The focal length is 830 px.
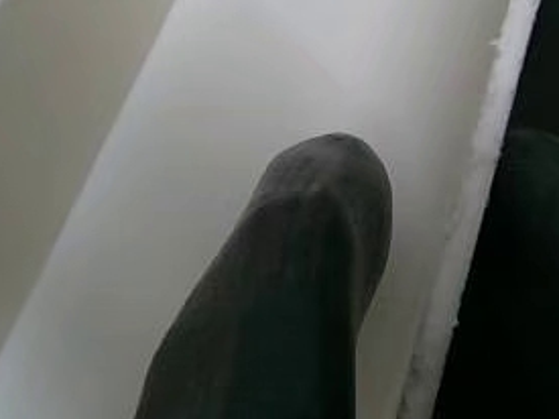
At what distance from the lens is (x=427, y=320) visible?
0.079m

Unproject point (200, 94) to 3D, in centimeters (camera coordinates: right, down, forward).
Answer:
(-1.4, -2.1, 15.2)

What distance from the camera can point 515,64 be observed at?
8.8 cm

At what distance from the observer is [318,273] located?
6.9 centimetres

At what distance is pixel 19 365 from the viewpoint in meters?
0.137

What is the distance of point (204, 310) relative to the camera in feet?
0.231

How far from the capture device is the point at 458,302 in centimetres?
7.9

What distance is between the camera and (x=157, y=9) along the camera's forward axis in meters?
0.161

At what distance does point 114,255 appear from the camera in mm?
142

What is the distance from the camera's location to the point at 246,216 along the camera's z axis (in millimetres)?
78

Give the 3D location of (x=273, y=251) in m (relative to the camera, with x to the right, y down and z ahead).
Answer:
(0.000, 0.003, 0.071)
